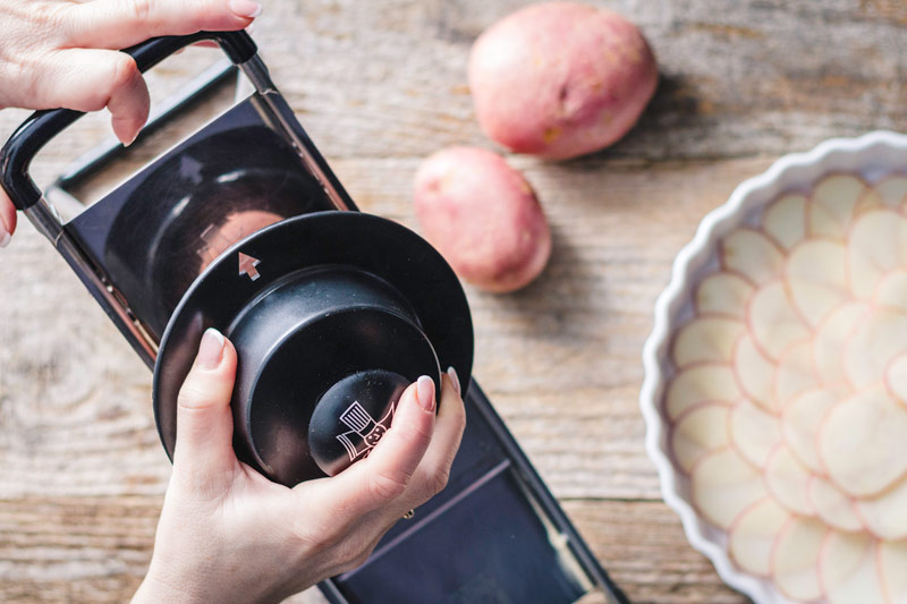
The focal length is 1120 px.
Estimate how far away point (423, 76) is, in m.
0.579
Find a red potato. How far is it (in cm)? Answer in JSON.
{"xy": [482, 218], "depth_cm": 53.3}
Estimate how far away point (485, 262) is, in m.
0.532
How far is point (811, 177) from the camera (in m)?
0.524
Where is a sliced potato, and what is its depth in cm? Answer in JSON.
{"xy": [816, 278], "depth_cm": 51.8}
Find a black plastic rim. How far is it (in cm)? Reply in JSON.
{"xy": [307, 252], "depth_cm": 38.8}
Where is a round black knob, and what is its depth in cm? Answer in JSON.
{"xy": [320, 366], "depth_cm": 37.4}
